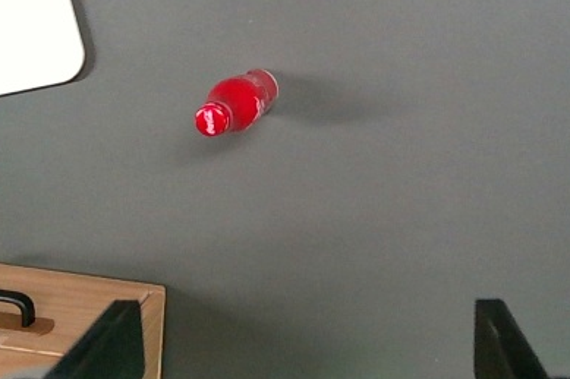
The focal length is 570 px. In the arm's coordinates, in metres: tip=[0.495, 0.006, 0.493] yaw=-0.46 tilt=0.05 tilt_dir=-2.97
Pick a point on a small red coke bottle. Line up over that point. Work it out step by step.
Small red coke bottle: pixel (245, 97)
Spot straight below the gripper: (349, 93)
Offset right in the image ≈ -0.091 m
Offset up in the image ≈ 0.015 m
Image right, in the arm's axes = (cos(yaw), sin(yaw)) = (cos(-0.46), sin(-0.46)) = (0.896, -0.444)
Image up, in the arm's axes = (-sin(yaw), cos(yaw)) = (0.444, 0.896)
Move = offset right * image right + offset up * image up = -0.091 * (0.896, -0.444) + 0.015 * (0.444, 0.896) = (-0.075, 0.054) m
Target = tip + move = (0.495, 0.006) + (-0.075, 0.054) = (0.420, 0.060) m
Length of the move = sqrt((-0.075)^2 + 0.054^2) = 0.092 m
Lined up already (within 0.02 m)? 0.092 >= 0.02, so no
